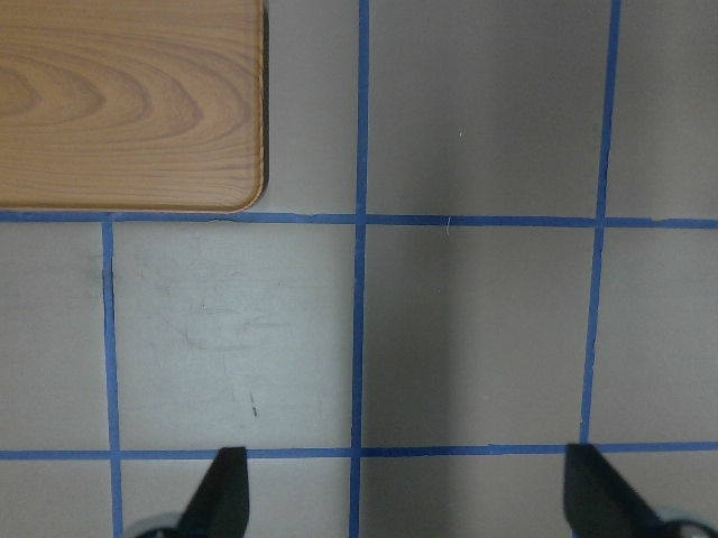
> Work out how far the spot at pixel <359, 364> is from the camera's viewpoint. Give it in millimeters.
about 522 mm
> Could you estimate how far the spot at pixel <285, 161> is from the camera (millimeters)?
about 495 mm
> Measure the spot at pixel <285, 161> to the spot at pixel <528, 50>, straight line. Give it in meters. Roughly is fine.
about 0.26 m
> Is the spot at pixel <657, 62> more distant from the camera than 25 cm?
yes
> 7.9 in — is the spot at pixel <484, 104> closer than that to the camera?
no
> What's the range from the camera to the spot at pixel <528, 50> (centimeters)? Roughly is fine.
about 50 cm
